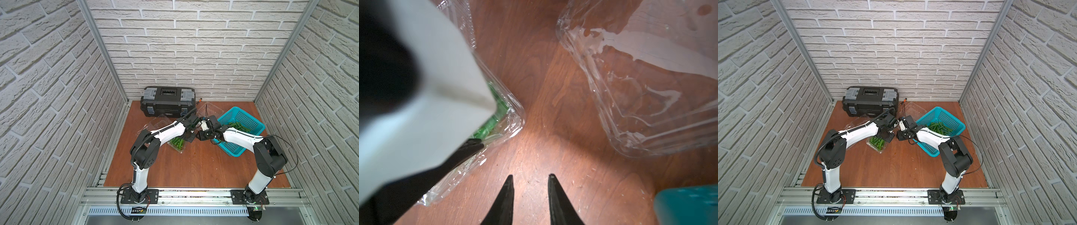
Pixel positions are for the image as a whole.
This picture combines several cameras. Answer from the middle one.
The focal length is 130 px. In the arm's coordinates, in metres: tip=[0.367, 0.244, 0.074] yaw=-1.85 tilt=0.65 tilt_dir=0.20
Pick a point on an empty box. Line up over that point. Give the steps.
Empty box: pixel (640, 87)
Where the gripper would land: (551, 162)
Offset right in the image ≈ 0.092 m
Offset up in the image ≈ 0.076 m
Image right, in the arm's axes = (cos(yaw), sin(yaw)) = (cos(-1.85), sin(-1.85)) = (-0.276, -0.961)
Image up, in the arm's axes = (-sin(yaw), cos(yaw)) = (0.961, -0.276)
Move = offset right × image right + offset up × image up = 0.092 × (-0.276, -0.961) + 0.076 × (0.961, -0.276) = (0.048, -0.109) m
New position = tip + move = (0.367, 0.244) + (0.048, -0.109) = (0.415, 0.135) m
Distance to move = √(0.048² + (-0.109)²) = 0.119 m
Lined up before moving (within 0.02 m)? 0.119 ≥ 0.02, so no
